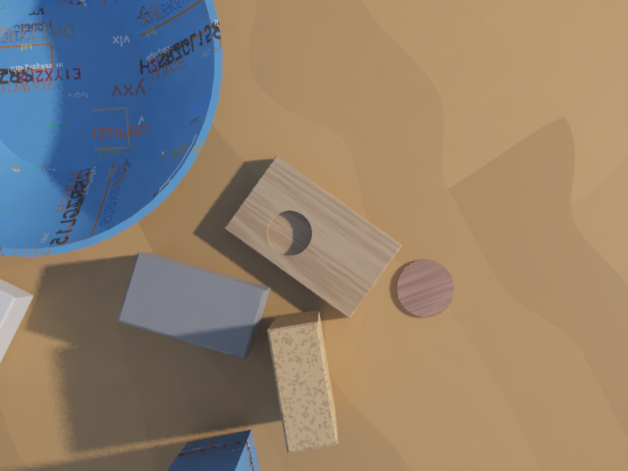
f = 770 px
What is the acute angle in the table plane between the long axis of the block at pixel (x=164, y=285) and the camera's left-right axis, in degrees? Roughly 16 deg
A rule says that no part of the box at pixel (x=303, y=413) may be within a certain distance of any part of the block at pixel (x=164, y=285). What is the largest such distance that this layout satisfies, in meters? Roughly 0.006 meters
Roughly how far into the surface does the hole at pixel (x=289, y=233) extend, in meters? Roughly 0.005 meters
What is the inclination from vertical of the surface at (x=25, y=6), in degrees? Roughly 40 deg
